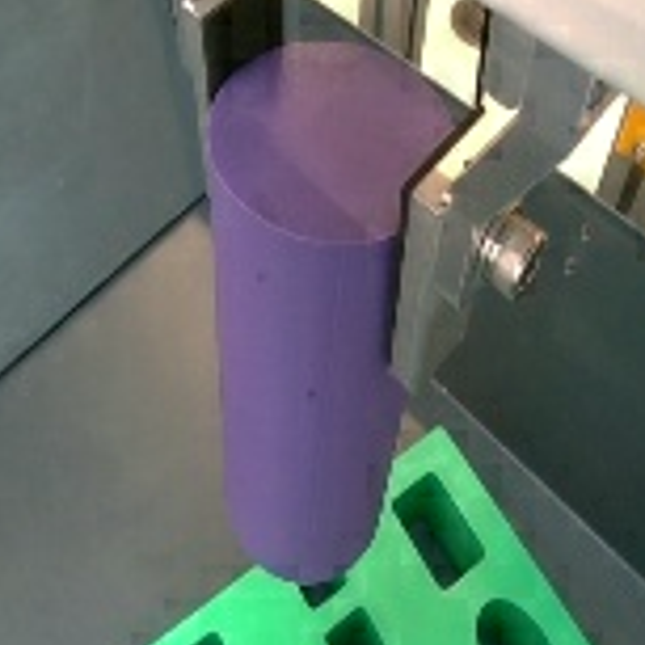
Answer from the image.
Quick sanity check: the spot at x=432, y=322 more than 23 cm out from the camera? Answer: No
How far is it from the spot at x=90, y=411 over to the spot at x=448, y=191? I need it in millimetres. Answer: 429 mm
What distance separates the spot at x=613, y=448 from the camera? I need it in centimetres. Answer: 41.5 cm
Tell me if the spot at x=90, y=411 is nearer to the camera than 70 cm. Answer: Yes
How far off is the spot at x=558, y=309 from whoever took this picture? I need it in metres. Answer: 0.407 m
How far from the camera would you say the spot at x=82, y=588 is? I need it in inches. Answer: 16.5 in
